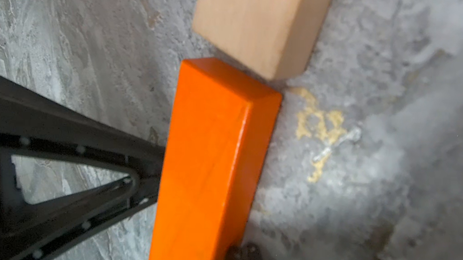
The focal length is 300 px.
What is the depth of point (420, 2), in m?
0.059
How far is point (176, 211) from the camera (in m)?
0.092
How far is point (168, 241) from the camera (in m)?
0.096
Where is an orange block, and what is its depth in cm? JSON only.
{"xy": [224, 111], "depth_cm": 7.5}
